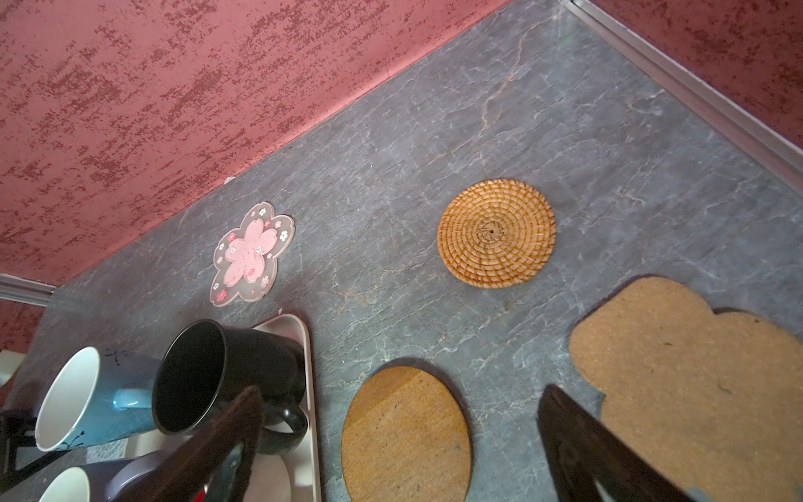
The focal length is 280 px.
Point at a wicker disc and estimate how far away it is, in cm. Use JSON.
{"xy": [497, 222], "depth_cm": 26.9}
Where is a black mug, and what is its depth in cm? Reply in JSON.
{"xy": [188, 375], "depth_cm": 25.3}
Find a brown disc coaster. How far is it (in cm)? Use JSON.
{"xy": [405, 446], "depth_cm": 22.0}
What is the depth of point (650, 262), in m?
0.212
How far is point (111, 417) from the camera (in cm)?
25.6
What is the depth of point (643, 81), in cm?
26.8
